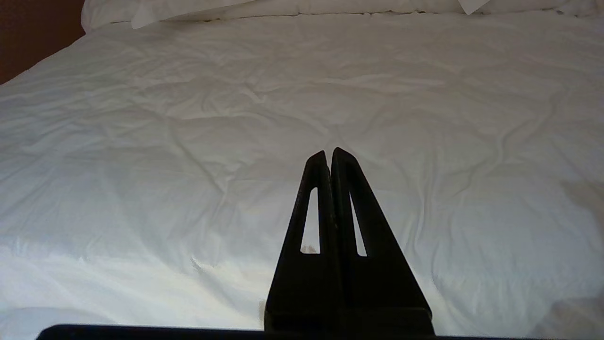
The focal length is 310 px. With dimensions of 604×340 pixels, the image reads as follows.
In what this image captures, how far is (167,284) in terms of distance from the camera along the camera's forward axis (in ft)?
1.36

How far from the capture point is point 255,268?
394 millimetres

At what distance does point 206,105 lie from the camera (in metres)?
0.65

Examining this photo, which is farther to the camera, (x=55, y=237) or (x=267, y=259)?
(x=55, y=237)

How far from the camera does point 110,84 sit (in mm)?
719

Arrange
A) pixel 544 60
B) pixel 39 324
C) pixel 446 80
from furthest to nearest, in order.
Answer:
pixel 544 60
pixel 446 80
pixel 39 324

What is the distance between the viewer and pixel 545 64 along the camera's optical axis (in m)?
0.76

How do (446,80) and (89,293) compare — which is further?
(446,80)

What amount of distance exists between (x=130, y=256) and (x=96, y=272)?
0.06 meters

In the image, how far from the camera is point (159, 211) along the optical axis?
446mm

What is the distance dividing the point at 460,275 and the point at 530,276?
0.09 m

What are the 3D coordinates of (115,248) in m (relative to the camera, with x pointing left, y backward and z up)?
(0.260, -0.421, -0.103)

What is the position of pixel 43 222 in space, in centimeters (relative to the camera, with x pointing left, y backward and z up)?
(38.0, -44.3, -7.0)

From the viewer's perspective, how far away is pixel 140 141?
1.820 ft

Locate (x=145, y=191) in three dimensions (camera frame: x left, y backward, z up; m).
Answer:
(0.243, -0.470, -0.026)

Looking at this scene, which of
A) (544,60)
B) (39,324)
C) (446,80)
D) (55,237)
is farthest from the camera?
(544,60)

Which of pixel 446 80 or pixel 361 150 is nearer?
pixel 361 150

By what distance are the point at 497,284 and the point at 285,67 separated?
63.6 centimetres

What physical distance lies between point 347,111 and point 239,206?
1.007ft

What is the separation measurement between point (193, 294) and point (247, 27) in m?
0.86

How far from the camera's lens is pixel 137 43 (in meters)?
0.91

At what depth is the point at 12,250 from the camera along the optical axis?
428 mm

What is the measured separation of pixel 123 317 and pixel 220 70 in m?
0.58
